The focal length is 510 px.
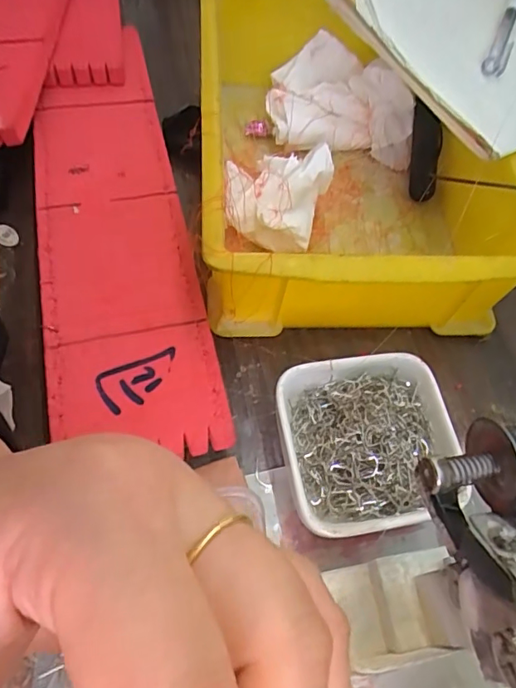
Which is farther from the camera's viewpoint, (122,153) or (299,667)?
(122,153)

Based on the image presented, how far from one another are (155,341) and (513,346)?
0.213m

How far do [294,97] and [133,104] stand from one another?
110mm

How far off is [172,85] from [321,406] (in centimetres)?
30.1

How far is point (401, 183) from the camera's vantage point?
1.174 feet

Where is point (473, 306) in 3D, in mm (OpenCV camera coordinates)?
(120, -21, 281)

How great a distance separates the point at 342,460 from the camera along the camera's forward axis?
0.241 m

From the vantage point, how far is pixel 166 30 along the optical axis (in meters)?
0.408

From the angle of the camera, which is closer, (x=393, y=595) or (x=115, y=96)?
(x=393, y=595)

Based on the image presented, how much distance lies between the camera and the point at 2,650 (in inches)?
3.69

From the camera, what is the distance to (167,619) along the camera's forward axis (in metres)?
0.079

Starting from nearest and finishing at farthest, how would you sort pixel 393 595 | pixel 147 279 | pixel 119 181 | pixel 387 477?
pixel 393 595 → pixel 387 477 → pixel 147 279 → pixel 119 181

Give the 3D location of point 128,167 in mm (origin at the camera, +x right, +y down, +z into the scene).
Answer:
(-80, -109, 317)

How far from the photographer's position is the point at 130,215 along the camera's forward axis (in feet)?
0.993

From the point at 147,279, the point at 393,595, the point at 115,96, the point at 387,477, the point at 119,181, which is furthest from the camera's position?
the point at 115,96

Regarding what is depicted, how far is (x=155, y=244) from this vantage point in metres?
0.290

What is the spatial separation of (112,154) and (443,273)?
212mm

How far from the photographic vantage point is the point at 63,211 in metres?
0.299

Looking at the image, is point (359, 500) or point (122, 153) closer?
point (359, 500)

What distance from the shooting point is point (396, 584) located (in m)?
0.208

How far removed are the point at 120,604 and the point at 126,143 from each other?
30.5 centimetres

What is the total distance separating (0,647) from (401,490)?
0.179 metres

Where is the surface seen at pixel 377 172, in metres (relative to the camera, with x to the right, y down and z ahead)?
(0.085, -0.123, 0.361)
